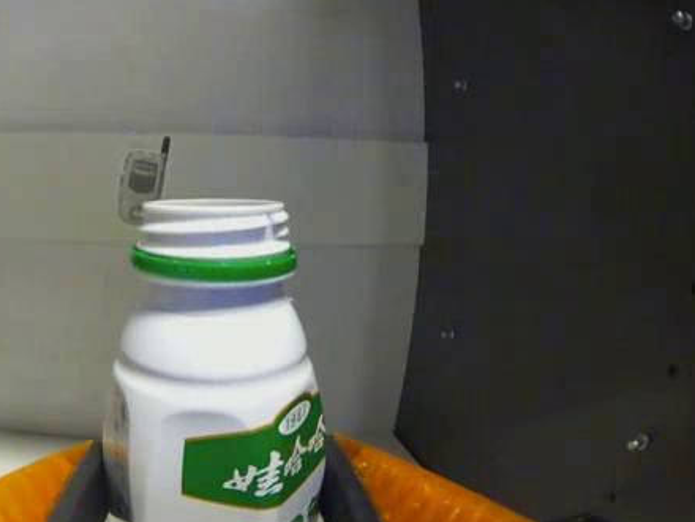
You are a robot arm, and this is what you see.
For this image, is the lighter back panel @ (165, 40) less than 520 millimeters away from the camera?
yes
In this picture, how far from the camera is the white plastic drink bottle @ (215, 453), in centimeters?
Close to 10.4 centimeters.
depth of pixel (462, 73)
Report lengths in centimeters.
Roughly 25.8 centimeters from the viewpoint.
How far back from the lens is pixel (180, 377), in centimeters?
Depth: 10.6 centimeters.
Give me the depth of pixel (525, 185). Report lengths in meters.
It's about 0.214 meters away.
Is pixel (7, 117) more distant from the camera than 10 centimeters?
yes
